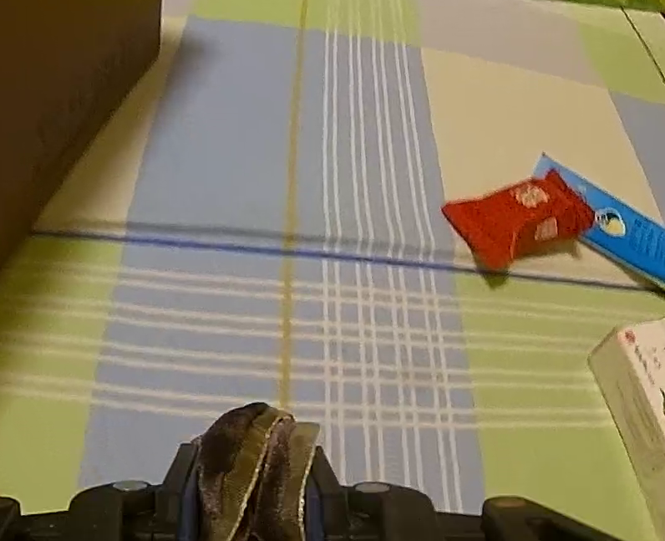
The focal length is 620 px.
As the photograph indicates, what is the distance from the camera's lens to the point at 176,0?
363mm

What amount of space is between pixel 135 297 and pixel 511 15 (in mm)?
362

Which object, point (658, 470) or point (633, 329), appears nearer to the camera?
point (658, 470)

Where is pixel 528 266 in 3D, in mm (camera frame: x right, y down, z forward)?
(94, -3, 290)

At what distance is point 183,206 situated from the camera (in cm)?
26.7

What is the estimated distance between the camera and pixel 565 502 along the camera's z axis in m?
0.222

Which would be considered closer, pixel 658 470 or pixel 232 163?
pixel 658 470

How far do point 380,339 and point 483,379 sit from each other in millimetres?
46

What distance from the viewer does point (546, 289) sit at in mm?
284

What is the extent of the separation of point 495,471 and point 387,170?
0.154m

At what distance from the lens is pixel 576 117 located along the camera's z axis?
375 millimetres

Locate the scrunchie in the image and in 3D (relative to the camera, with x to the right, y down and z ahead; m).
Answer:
[259, 515], at (-0.014, 0.049, 0.117)

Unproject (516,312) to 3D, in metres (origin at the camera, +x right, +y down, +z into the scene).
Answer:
(0.083, 0.018, 0.272)

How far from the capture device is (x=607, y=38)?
0.460 meters

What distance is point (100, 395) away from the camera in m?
0.209

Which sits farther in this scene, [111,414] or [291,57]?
[291,57]

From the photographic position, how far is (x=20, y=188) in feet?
0.729

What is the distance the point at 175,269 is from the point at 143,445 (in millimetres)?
76
